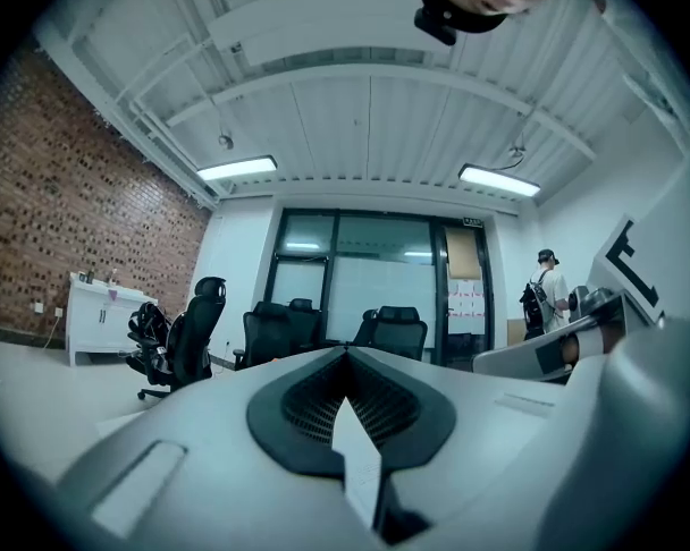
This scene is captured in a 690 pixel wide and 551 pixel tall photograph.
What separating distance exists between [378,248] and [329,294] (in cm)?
97.6

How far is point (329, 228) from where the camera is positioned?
2605mm

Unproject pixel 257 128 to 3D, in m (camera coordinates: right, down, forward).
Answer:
(-1.013, -1.679, 1.433)

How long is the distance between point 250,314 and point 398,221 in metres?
2.396

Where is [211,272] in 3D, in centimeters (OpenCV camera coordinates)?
(-203.8, -2.1, 222.0)

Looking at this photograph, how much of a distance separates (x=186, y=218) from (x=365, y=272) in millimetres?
2915

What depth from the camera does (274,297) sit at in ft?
7.863

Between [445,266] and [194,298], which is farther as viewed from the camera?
[445,266]

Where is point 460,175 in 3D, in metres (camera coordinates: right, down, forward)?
(1.192, -1.019, 1.397)

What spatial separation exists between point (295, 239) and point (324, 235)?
1.517 ft

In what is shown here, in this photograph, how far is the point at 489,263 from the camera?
221.6 centimetres

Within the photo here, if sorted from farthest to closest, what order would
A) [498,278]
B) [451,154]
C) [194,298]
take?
[498,278] → [451,154] → [194,298]

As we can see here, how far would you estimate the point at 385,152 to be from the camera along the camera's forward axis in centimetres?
173.8

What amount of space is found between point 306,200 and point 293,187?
0.282 m

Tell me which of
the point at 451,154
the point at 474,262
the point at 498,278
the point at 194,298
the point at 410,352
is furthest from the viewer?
the point at 474,262

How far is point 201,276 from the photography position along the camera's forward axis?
87.65 inches

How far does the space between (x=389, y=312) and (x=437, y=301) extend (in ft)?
3.913

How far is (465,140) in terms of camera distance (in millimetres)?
1335

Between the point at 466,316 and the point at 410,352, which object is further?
the point at 466,316

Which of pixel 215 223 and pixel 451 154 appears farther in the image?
pixel 215 223

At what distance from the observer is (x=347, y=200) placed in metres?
2.384

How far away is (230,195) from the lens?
2.407m

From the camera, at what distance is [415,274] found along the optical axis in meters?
2.354
